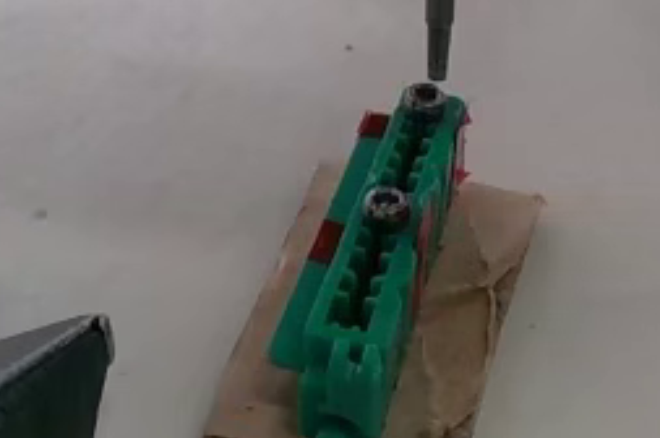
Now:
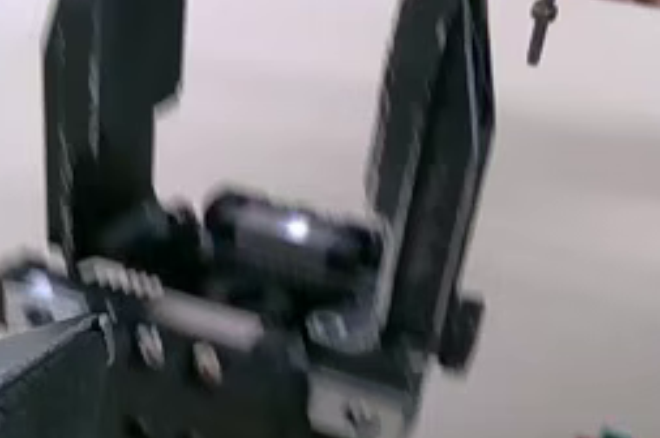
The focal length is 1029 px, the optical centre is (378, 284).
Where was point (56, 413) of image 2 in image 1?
on the gripper
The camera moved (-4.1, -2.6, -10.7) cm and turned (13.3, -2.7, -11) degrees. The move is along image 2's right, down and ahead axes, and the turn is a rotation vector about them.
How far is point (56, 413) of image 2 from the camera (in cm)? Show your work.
Same point in image 1: it moves with the camera, so can't triangulate
Depth by eye ≈ 8.5 cm
